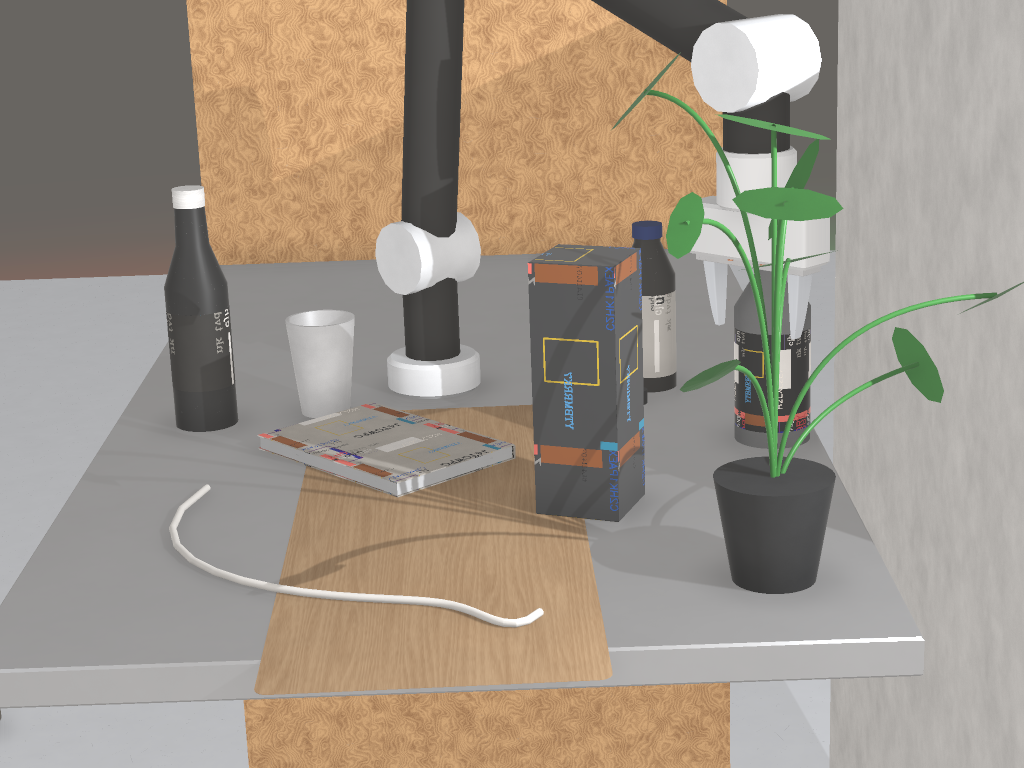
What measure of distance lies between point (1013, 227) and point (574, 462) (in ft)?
1.44

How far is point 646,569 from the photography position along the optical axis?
4.821ft

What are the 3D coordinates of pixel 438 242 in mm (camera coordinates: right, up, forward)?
(-72, 139, 1893)

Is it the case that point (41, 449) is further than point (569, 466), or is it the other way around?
point (41, 449)

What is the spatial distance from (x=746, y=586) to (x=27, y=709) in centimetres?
199.6

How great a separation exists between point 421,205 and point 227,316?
0.716 feet

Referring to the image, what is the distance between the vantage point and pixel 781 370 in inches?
67.56

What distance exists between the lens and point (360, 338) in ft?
7.10

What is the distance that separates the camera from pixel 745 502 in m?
1.39

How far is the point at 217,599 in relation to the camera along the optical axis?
1.44 m

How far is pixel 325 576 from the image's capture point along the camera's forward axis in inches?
58.20

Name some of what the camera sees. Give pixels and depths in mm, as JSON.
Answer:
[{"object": "bottle", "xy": [656, 308], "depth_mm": 1897}]

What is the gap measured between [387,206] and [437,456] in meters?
0.89

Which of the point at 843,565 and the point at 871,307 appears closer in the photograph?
the point at 843,565

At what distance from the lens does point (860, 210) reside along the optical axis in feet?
7.81

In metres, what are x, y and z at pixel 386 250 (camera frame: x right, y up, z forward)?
(-0.125, 0.133, 1.914)

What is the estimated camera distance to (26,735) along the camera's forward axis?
3040 mm

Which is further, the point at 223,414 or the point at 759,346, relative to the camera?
the point at 223,414
